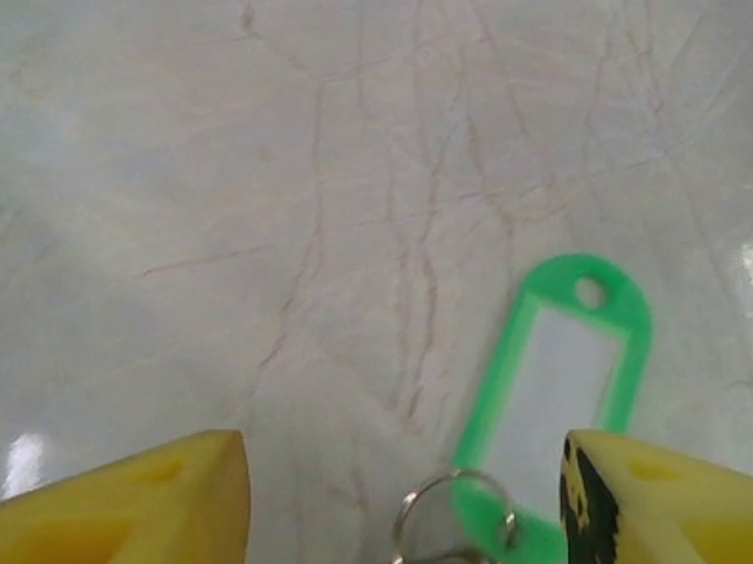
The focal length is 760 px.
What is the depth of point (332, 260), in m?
0.121
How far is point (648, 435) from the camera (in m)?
0.114
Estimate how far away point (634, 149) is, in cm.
13.5
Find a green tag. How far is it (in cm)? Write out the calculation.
Pixel: (567, 364)
Edge pixels: (492, 556), (611, 264)
Size in pixels = sqrt((611 - 492)^2 + (556 - 264)^2) = 315 px
Actual size: about 4.8 cm
Depth = focal length * actual size / size in pixels = 760 * 4.8 / 315 = 11.6 cm
